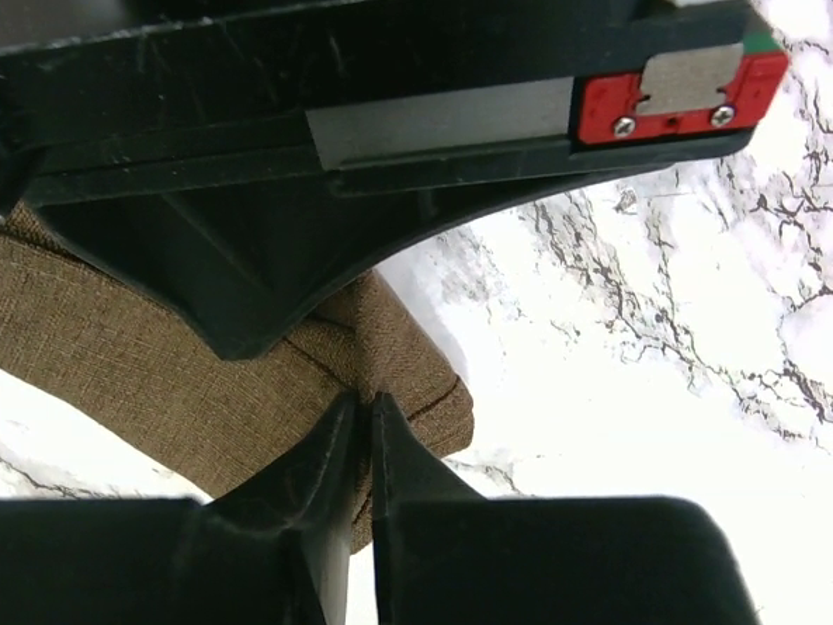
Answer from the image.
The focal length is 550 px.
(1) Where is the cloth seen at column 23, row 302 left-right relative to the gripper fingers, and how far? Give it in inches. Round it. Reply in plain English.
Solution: The TCP must translate sideways to align with the cloth seen at column 23, row 302, by 3 in to the left.
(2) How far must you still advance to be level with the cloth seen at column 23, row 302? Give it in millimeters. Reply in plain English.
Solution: Measured along the approach axis, the fingertips are short of the cloth seen at column 23, row 302 by 17 mm.
